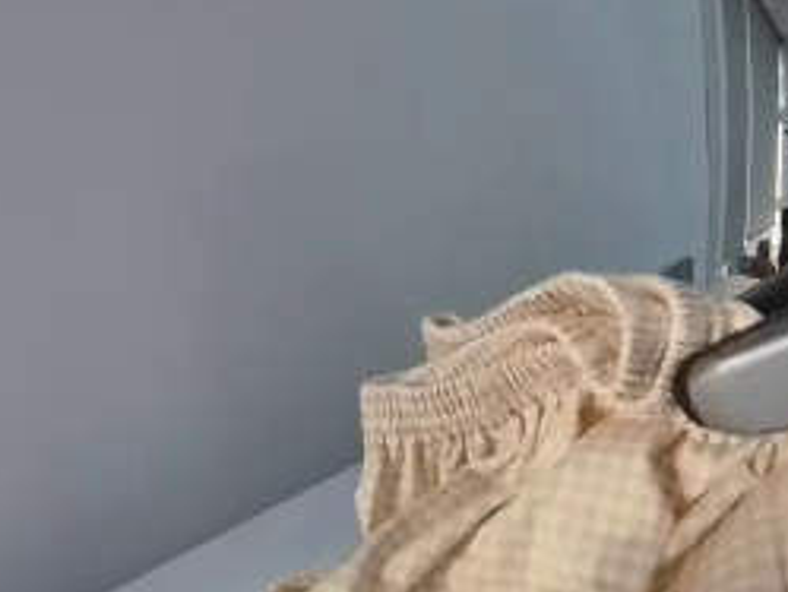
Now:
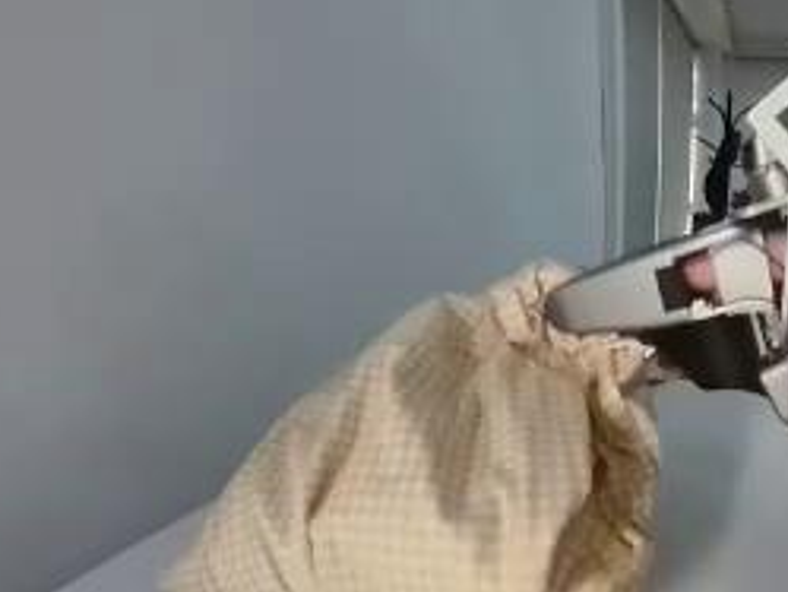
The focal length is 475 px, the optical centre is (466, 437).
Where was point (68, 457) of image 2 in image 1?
[317, 382]
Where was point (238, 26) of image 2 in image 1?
[450, 30]
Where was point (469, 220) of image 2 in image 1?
[608, 209]
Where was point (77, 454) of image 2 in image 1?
[324, 380]
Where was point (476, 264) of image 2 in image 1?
[611, 249]
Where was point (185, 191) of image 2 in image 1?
[415, 166]
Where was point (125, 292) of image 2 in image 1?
[370, 246]
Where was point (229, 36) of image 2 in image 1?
[444, 38]
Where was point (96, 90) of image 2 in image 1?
[353, 72]
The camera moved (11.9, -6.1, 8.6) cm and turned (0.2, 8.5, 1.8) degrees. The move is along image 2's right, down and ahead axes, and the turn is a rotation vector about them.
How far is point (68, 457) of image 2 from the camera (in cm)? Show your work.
Match in image 1: (317, 382)
Lens distortion: too large to triangulate
Estimated depth ~ 32.1 cm
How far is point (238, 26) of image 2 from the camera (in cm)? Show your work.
Match in image 1: (450, 30)
Lens distortion: too large to triangulate
Estimated depth ~ 34.5 cm
